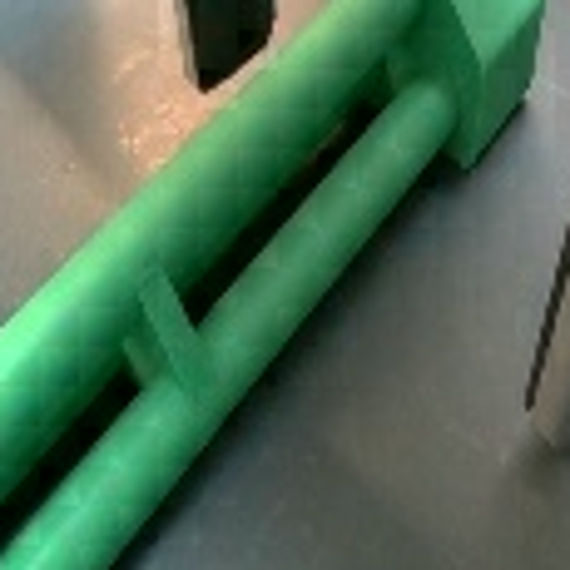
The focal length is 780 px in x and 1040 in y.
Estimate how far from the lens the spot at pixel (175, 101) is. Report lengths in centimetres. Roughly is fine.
About 18 cm.
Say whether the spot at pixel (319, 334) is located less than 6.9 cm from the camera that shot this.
No
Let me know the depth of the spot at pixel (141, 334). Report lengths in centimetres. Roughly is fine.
Roughly 12 cm from the viewpoint.
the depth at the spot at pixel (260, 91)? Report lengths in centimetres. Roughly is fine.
Estimated at 13 cm.
